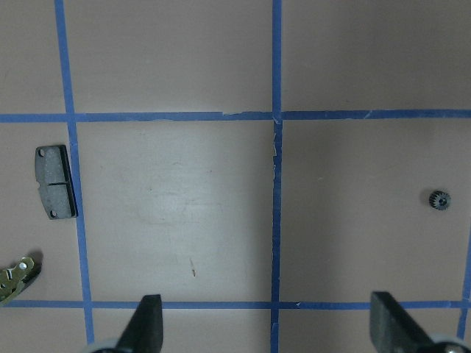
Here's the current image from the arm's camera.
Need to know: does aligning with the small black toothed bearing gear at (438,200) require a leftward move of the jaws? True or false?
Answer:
false
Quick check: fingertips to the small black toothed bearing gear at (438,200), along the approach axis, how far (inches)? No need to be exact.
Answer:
10 in forward.
